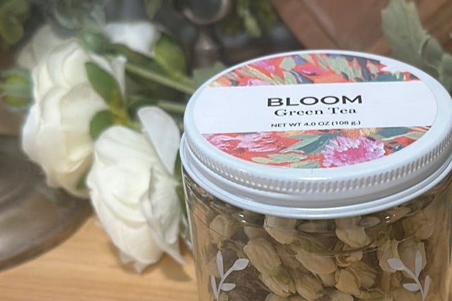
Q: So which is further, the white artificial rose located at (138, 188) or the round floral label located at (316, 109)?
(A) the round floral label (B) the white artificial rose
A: B
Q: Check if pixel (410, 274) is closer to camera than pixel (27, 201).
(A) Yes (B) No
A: A
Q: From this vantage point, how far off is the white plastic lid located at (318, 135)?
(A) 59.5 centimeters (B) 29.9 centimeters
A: B
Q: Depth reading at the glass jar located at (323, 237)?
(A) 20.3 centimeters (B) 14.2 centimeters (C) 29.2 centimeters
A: C
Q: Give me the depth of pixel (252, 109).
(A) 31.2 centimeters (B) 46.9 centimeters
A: A
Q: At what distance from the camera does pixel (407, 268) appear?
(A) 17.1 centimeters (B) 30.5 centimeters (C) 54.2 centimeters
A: B
